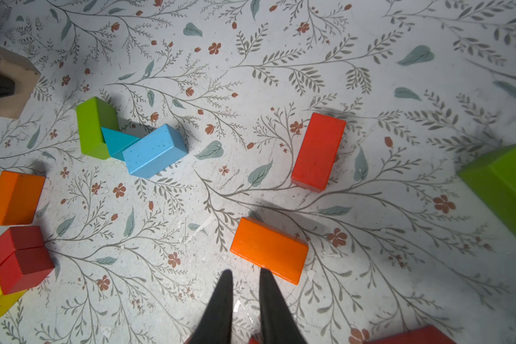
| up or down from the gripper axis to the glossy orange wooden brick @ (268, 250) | down |
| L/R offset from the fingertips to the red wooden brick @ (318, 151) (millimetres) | right: 60 |
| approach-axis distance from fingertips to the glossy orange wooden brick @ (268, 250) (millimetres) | 53 |
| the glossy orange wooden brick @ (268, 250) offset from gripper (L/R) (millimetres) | right: 16 |
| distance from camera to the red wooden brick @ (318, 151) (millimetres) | 167 |
